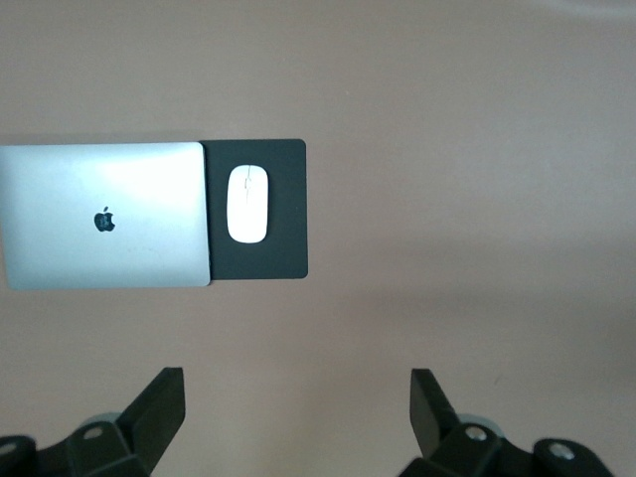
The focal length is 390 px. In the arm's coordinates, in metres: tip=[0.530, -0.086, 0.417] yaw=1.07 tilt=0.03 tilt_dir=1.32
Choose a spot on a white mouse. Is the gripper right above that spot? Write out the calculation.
White mouse: at (248, 184)
Where the gripper would land: (307, 261)
Gap right in the image: about -0.082 m
Gap up in the image: about 0.116 m
Image right, in the arm's axes = (cos(yaw), sin(yaw)) = (cos(1.07), sin(1.07)) = (0.480, 0.877)
Image up, in the arm's axes = (-sin(yaw), cos(yaw)) = (-0.877, 0.480)
Move = gap right * image right + gap up * image up = -0.082 * (0.480, 0.877) + 0.116 * (-0.877, 0.480) = (-0.141, -0.016) m
New position = tip + move = (0.530, -0.086) + (-0.141, -0.016) = (0.389, -0.102) m
Distance to move = sqrt((-0.141)^2 + (-0.016)^2) = 0.142 m
Lined up (within 0.02 m)? 0.142 >= 0.02, so no
